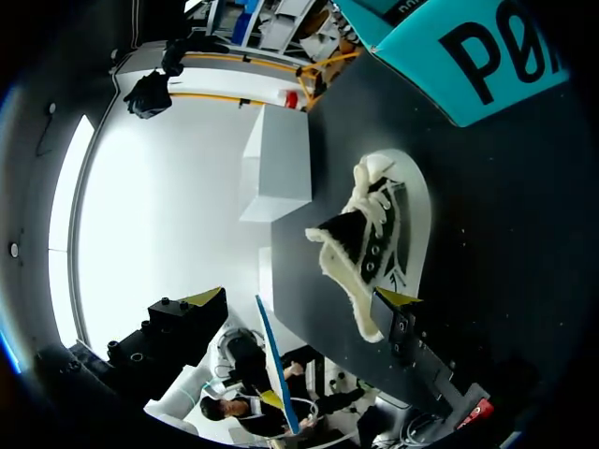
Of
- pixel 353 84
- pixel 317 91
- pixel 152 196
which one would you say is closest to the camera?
pixel 353 84

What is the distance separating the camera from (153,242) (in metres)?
1.254

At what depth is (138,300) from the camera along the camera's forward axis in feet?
3.629

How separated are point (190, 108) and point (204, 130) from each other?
1.117 ft

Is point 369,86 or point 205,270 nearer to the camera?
point 369,86

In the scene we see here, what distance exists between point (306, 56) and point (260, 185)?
2332 millimetres

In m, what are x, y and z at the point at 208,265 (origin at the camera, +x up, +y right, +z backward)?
(-0.343, -0.717, -1.418)

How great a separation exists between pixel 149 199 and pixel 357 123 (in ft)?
5.410

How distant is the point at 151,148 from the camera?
1.329 m

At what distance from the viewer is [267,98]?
2009 mm

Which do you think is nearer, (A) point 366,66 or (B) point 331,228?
(B) point 331,228

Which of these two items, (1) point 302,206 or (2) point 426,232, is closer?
(2) point 426,232

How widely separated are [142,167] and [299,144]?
158.6 cm

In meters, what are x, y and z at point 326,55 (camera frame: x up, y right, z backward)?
(1.908, 0.311, -1.659)

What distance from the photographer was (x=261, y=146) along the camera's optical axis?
1.546 ft

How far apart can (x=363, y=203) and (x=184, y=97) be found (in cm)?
220.8

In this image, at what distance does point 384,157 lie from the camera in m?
0.219

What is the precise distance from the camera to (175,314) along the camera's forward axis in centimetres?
6.2

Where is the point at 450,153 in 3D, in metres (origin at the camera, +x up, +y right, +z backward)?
(0.082, 0.182, -0.176)

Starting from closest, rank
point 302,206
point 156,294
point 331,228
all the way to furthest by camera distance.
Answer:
point 331,228 < point 302,206 < point 156,294

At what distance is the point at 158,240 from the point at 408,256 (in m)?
1.646

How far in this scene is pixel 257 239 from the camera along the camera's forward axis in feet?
5.324

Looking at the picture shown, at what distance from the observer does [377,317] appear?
0.092 meters
